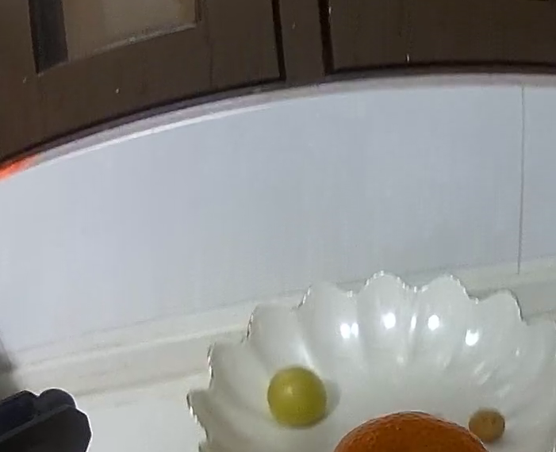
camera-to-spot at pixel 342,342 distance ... 44 cm
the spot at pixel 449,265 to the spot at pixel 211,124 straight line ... 27 cm
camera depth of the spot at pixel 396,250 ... 47 cm
